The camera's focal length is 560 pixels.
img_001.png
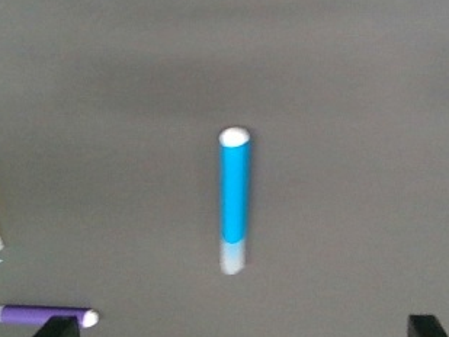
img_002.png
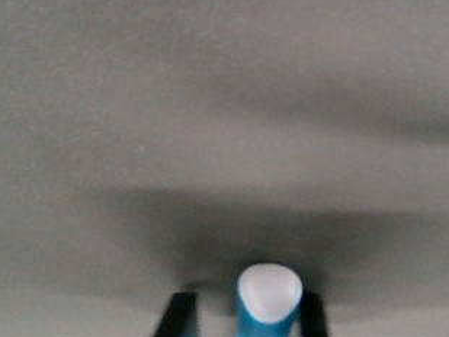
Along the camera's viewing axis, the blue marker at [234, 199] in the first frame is 38.0 cm out.
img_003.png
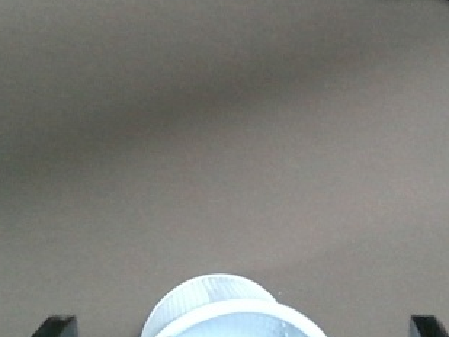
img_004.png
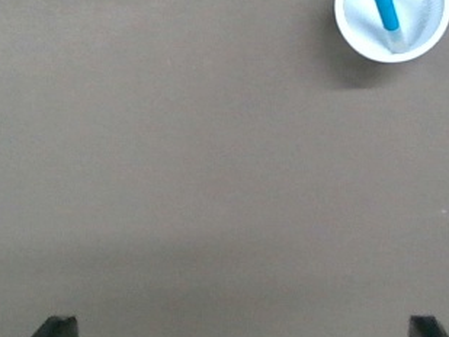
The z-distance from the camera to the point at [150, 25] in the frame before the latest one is 32.1 cm.
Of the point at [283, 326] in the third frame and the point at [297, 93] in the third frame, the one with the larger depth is the point at [297, 93] in the third frame.
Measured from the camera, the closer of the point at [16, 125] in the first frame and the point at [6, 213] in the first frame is the point at [16, 125] in the first frame.
